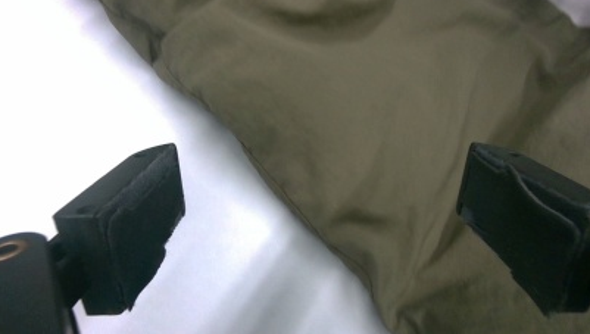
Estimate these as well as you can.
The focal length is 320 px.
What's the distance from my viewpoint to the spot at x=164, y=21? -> approx. 16.9 centimetres
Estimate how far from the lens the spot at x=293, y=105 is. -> approx. 16.5 centimetres
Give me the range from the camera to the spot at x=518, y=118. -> approx. 20.4 centimetres
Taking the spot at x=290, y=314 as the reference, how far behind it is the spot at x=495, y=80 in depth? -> approx. 7.2 centimetres
